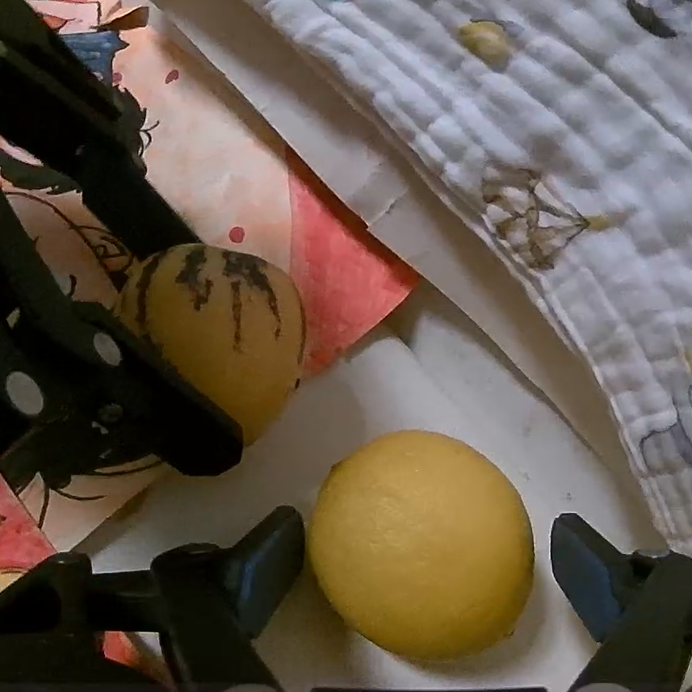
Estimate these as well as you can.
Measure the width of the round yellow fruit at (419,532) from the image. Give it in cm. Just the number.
5.4
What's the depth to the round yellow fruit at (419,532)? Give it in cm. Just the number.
13.4
